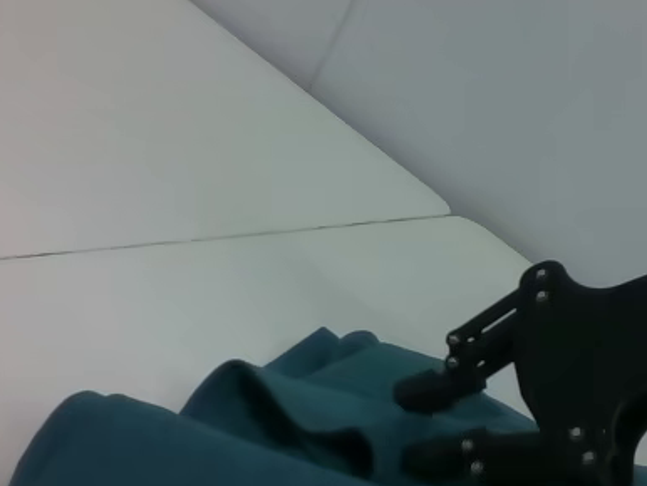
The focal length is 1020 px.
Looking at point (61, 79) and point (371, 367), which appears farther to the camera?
point (61, 79)

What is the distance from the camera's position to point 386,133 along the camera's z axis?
948 mm

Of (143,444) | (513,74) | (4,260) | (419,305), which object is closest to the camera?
(143,444)

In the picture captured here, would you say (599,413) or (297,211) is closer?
(599,413)

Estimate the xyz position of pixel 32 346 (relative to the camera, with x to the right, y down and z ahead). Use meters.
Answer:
(-0.122, 0.044, 0.437)

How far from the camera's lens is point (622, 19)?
32.03 inches

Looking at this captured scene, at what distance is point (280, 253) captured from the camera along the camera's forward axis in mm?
637

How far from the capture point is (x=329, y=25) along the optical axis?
3.186 feet

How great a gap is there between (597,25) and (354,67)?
0.772 feet

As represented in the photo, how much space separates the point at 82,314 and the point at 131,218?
11.5 centimetres

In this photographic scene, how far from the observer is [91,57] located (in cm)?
77.5

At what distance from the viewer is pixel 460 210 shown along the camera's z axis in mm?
910

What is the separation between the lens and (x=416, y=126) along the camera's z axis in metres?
0.93

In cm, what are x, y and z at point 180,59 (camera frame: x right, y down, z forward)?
(-12.1, -15.5, 87.6)

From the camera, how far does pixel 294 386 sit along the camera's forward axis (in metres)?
0.46

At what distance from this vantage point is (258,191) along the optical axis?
708 millimetres

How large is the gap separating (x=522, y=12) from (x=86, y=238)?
47.4 centimetres

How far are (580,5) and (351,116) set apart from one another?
239 mm

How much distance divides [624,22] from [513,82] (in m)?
0.10

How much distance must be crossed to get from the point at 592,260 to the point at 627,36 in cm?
18.4

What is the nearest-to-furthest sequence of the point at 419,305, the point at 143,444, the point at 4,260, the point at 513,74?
1. the point at 143,444
2. the point at 4,260
3. the point at 419,305
4. the point at 513,74

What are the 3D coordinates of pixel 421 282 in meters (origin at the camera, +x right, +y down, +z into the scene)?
(0.068, 0.027, 0.707)

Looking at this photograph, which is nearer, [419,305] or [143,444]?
[143,444]
